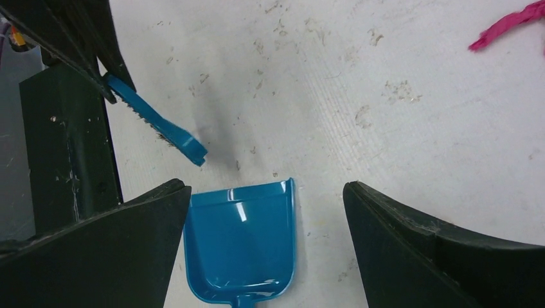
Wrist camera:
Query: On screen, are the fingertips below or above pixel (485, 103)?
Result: Below.
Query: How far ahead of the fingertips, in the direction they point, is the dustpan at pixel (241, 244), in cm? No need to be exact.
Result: 4 centimeters.
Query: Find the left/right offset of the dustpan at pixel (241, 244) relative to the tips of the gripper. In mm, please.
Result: 28 millimeters left.
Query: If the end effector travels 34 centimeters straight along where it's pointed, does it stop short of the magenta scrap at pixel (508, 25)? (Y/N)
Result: N.
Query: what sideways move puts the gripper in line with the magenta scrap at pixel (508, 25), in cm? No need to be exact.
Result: 23 centimeters right.
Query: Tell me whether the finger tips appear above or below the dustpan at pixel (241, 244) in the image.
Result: Above.
